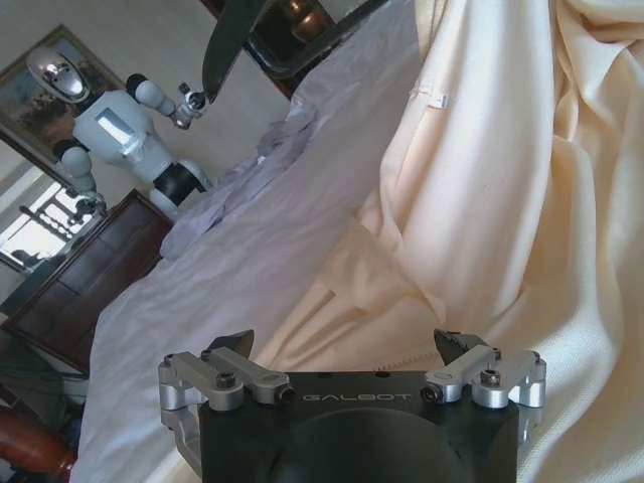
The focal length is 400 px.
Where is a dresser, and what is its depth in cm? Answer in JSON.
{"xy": [117, 254], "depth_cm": 269.9}
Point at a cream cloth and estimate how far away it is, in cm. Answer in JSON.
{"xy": [499, 226], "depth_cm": 28.4}
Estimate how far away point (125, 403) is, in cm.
56.2
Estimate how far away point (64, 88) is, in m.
1.51
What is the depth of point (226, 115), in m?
3.44
